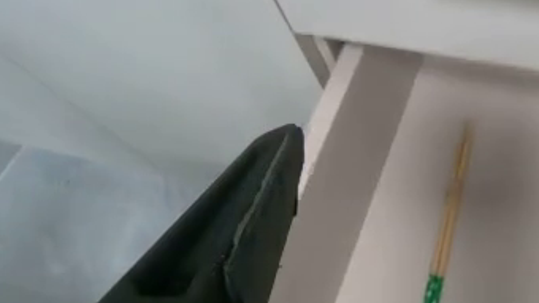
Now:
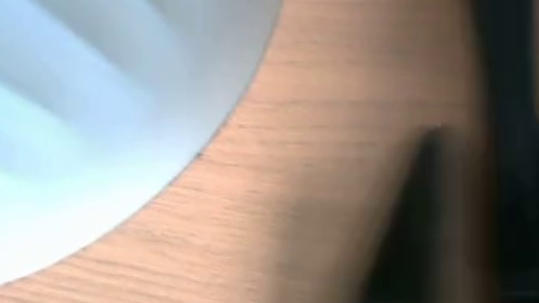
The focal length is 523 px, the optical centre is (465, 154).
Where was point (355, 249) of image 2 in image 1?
out of view
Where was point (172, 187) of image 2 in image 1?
out of view
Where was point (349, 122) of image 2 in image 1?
out of view
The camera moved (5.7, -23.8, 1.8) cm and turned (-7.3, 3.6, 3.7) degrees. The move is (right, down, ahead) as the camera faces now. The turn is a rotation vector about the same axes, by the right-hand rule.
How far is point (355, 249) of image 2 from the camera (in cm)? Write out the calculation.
Same point in image 1: out of view, so can't triangulate
Depth ≈ 12.6 cm
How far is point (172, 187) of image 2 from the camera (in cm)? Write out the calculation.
Same point in image 1: out of view, so can't triangulate
Depth ≈ 13.0 cm
